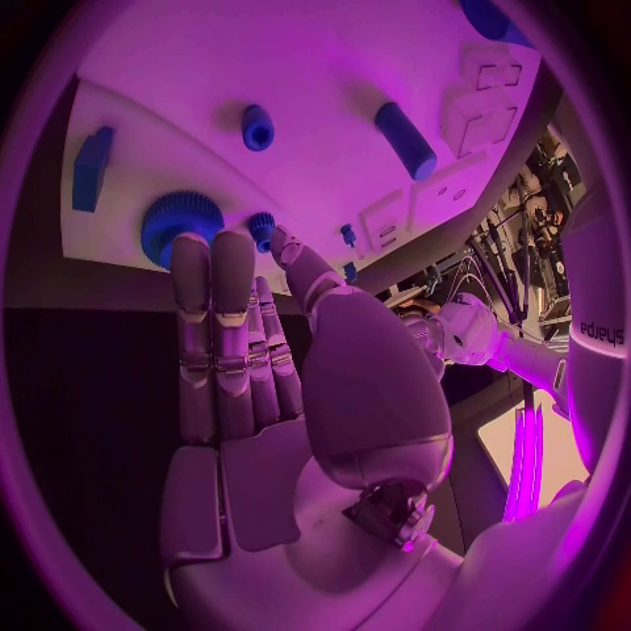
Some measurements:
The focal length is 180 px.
From the camera's viewpoint, the closer of the spot at pixel 448,238 and the gear located at 178,221 is the gear located at 178,221.
The segment joining the gear located at 178,221 and the spot at pixel 243,203 has a length of 4.6 centimeters.
Relative to the camera, the spot at pixel 243,203 sits at a depth of 11.0 centimeters.
The estimated depth of the spot at pixel 388,129 from the camera is 7.0 centimeters.
